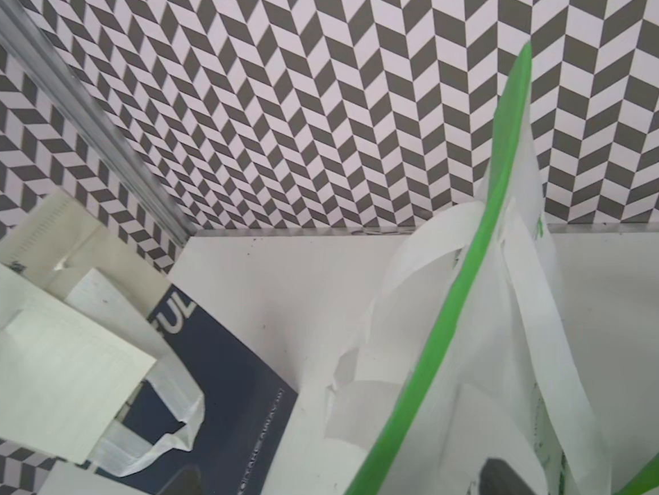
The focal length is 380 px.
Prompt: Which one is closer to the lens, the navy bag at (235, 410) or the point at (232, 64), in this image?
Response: navy bag at (235, 410)

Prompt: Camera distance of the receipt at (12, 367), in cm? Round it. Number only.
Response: 19

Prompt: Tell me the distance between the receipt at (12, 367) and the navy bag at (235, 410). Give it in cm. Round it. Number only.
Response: 18

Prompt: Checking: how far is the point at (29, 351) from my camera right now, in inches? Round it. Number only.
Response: 8

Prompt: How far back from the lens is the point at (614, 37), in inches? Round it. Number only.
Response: 13

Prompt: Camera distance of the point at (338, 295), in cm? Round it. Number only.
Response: 46

